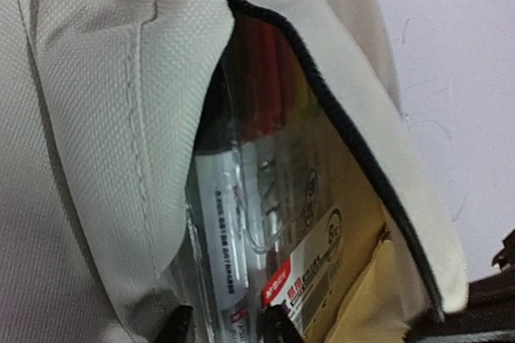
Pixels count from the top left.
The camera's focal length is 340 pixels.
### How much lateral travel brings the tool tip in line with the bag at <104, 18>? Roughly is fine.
Left by 3 centimetres.

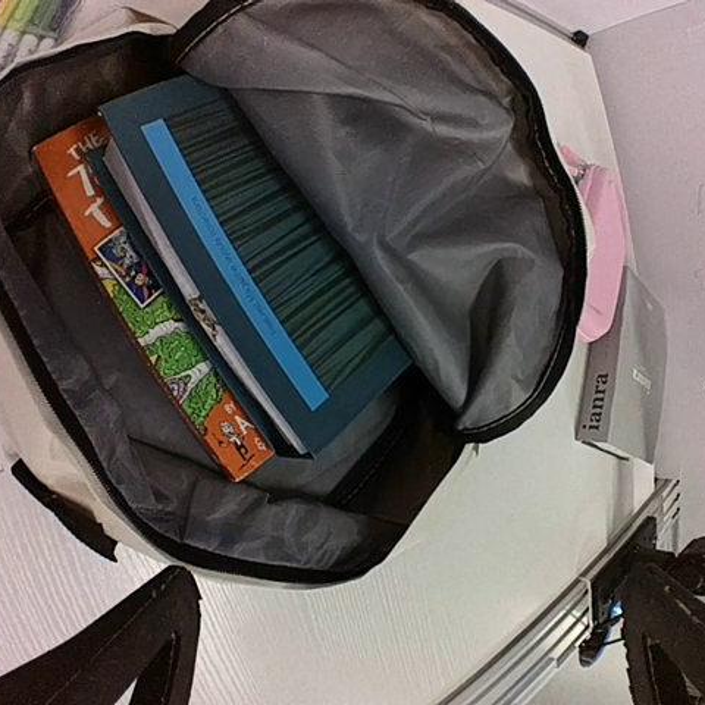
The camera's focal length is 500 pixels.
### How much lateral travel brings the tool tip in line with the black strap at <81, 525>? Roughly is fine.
Left by 16 centimetres.

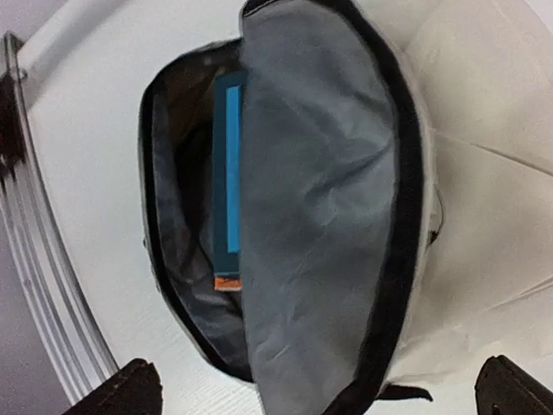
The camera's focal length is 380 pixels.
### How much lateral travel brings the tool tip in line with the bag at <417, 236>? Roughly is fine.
Right by 3 centimetres.

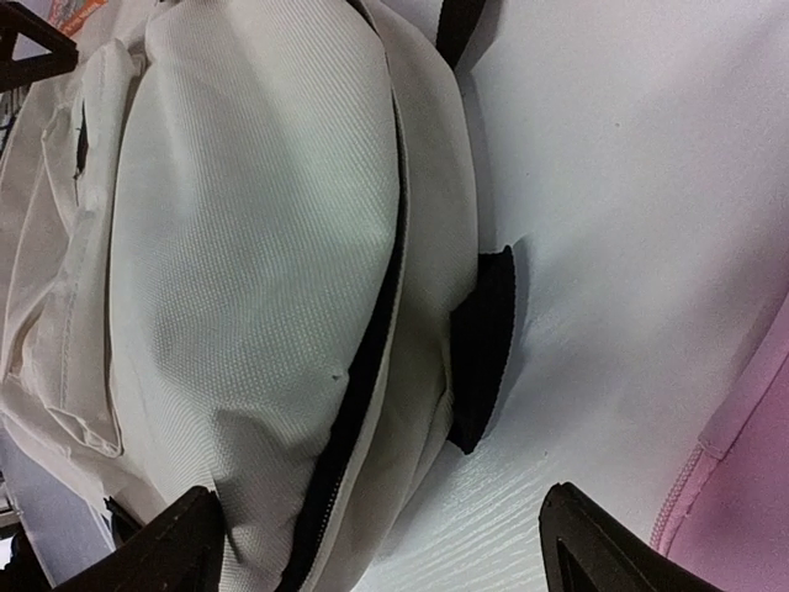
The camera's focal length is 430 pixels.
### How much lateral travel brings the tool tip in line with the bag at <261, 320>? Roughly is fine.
Left by 3 centimetres.

